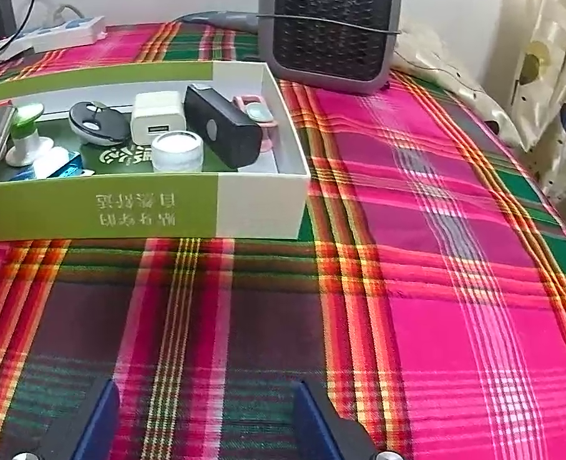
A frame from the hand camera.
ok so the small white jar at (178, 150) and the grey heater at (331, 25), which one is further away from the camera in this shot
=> The grey heater.
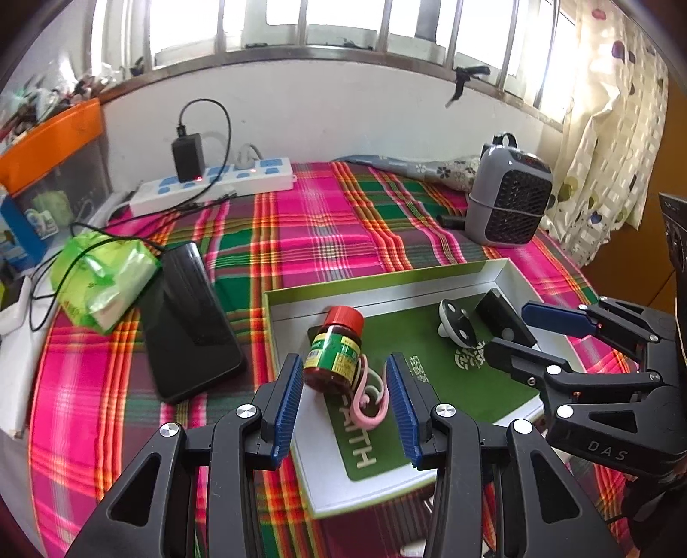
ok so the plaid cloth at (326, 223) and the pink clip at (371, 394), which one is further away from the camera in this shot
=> The plaid cloth.
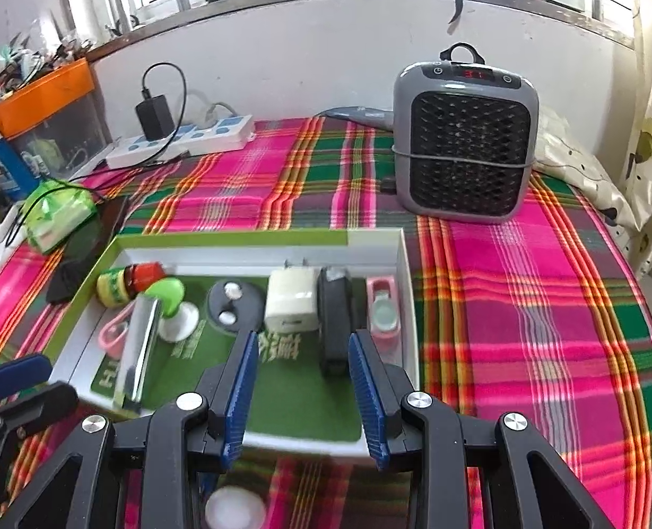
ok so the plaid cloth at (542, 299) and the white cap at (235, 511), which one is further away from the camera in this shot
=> The plaid cloth.
